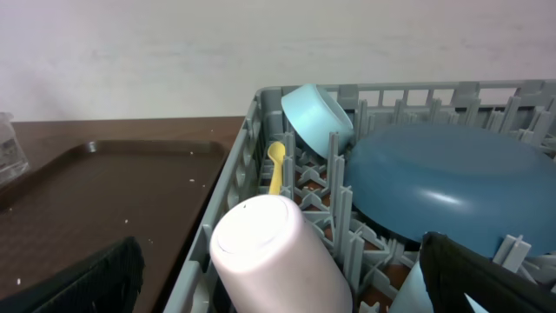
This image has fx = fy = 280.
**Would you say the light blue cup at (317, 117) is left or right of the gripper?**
right

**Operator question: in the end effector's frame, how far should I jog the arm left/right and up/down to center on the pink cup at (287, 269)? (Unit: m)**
0.006 right and 0.042 down

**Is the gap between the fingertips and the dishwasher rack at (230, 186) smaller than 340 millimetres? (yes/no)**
Yes.

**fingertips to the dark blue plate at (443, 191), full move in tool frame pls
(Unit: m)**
0.131 right, 0.046 down and 0.117 forward

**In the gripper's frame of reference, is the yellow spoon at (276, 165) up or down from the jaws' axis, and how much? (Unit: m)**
0.106 down

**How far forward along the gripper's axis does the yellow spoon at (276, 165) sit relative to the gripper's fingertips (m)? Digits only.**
0.281

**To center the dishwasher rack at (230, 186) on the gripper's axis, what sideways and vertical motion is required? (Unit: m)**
0.042 left and 0.061 down

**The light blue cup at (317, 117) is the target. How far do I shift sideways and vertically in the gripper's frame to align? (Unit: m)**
0.051 right and 0.032 down

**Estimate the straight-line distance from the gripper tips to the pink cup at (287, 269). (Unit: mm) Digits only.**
55

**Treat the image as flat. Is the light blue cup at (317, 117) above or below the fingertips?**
Above.

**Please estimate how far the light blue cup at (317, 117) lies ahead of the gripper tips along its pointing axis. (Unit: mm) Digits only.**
268

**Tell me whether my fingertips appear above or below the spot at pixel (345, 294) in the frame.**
Above.

